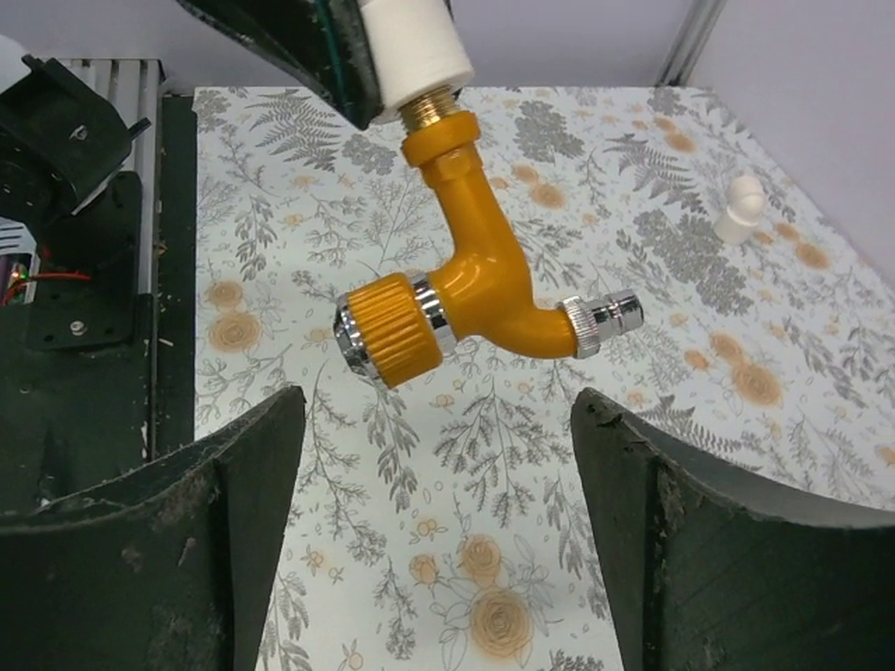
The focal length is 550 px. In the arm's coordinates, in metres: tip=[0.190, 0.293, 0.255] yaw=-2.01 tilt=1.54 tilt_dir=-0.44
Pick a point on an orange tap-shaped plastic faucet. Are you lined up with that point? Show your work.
Orange tap-shaped plastic faucet: at (399, 322)
Where the gripper would land if lowered vertically: (372, 602)
Offset right in the image ~ -0.010 m (measured in the arm's xy plane; from this camera angle, the point appears right of the landing spot)
Offset up in the image ~ 0.036 m
Image right, in the arm's axes = (cos(yaw), sin(yaw)) = (cos(-2.01), sin(-2.01)) = (-0.425, -0.905)
Image up, in the arm's axes = (-sin(yaw), cos(yaw)) = (0.905, -0.425)
Move = offset right * image right + offset up * image up = -0.010 * (-0.425, -0.905) + 0.036 * (0.905, -0.425) = (0.037, -0.006) m
Target = tip + move = (0.190, 0.293) + (0.037, -0.006) = (0.227, 0.287) m
Length of the move = sqrt(0.037**2 + (-0.006)**2) = 0.037 m
Lined up (within 0.02 m)? 0.037 >= 0.02, so no
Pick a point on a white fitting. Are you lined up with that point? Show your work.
White fitting: at (417, 49)
Where the gripper would land if lowered vertically: (372, 602)
Offset right in the image ~ -0.014 m (measured in the arm's xy plane; from this camera angle, the point appears right of the landing spot)
Offset up in the image ~ 0.088 m
Image right, in the arm's axes = (cos(yaw), sin(yaw)) = (cos(-2.01), sin(-2.01)) = (-0.425, -0.905)
Image up, in the arm's axes = (-sin(yaw), cos(yaw)) = (0.905, -0.425)
Move = offset right * image right + offset up * image up = -0.014 * (-0.425, -0.905) + 0.088 * (0.905, -0.425) = (0.086, -0.025) m
Target = tip + move = (0.190, 0.293) + (0.086, -0.025) = (0.276, 0.268) m
Length of the move = sqrt(0.086**2 + (-0.025)**2) = 0.090 m
Lined up (within 0.02 m)? 0.090 >= 0.02, so no
